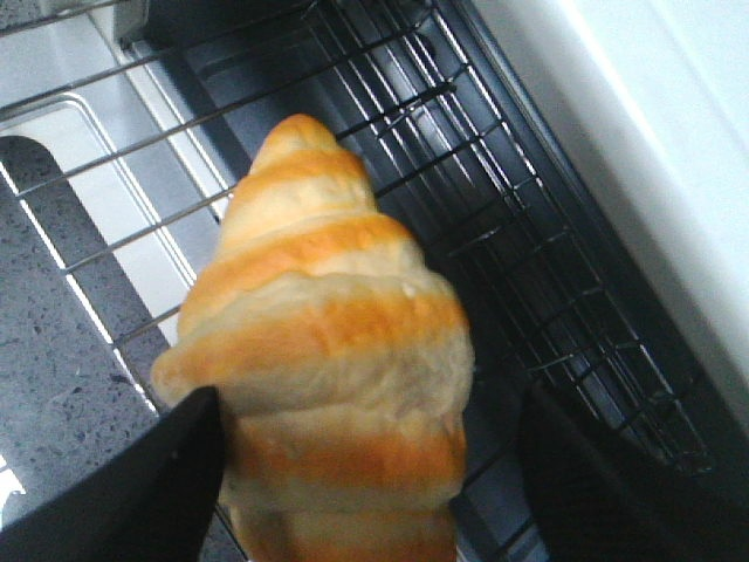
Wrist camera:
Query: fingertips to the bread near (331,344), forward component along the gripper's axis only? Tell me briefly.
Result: 8 millimetres.
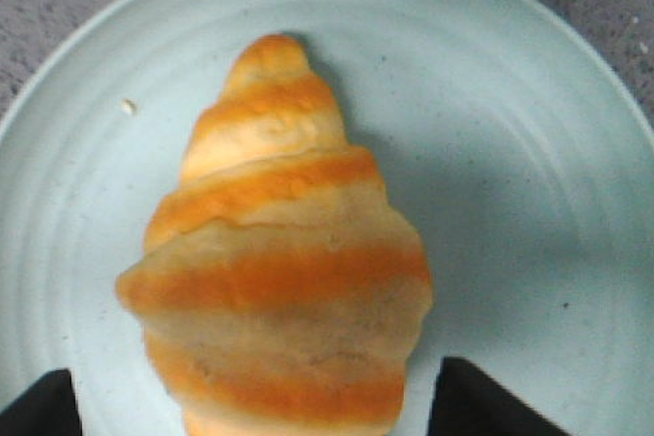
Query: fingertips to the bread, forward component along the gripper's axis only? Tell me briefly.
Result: 44 millimetres.
